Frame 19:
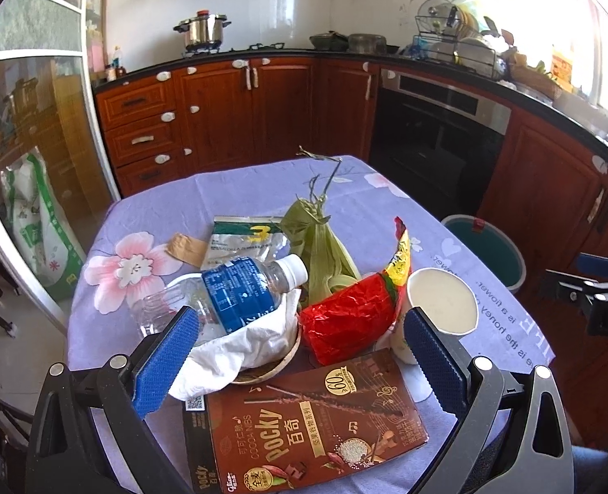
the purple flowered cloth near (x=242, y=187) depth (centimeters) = 46.9
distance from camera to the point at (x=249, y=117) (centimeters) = 124.2
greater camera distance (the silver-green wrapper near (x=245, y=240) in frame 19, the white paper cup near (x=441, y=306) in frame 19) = silver-green wrapper
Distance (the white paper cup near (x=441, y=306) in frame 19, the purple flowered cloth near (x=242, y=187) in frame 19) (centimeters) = 40.2
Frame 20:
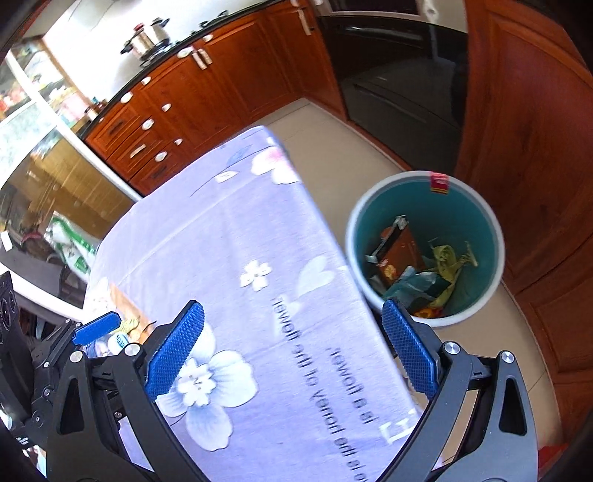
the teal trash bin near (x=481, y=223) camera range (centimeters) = 25.5
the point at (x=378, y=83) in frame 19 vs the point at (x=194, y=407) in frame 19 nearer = point at (x=194, y=407) in frame 19
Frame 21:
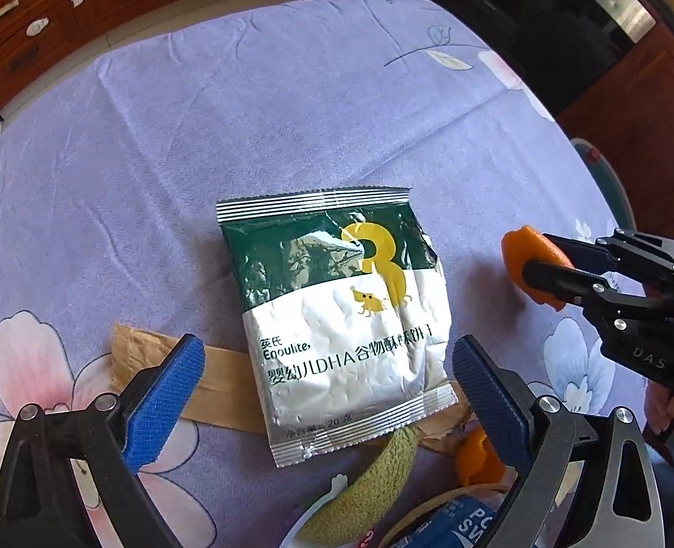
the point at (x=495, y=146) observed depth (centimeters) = 21.5
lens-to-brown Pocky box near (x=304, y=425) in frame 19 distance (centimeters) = 16.3
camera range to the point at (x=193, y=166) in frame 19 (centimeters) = 127.6
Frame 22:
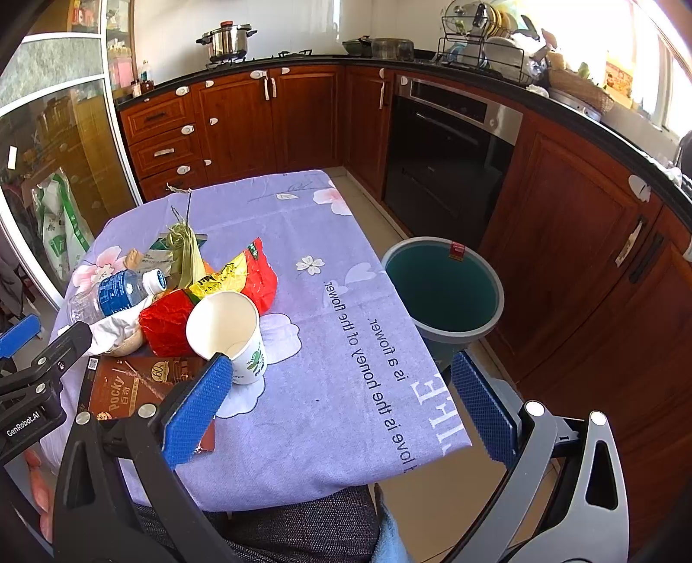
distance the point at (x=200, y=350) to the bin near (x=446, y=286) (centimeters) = 50.2
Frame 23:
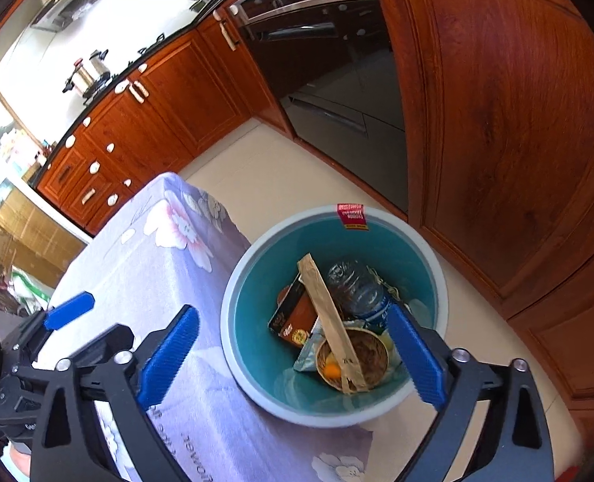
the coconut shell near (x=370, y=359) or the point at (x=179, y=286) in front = point at (x=179, y=286)
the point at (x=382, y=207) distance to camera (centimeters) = 75.4
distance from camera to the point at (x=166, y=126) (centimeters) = 105.9
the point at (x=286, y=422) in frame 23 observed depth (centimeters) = 22.4
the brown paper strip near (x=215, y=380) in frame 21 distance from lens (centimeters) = 12.9
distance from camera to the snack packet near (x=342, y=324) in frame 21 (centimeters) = 14.0
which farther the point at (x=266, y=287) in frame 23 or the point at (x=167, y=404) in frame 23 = point at (x=266, y=287) in frame 23
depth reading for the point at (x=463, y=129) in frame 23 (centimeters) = 25.4
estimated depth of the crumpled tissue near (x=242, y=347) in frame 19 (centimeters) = 18.4
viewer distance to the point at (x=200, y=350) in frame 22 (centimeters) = 19.7
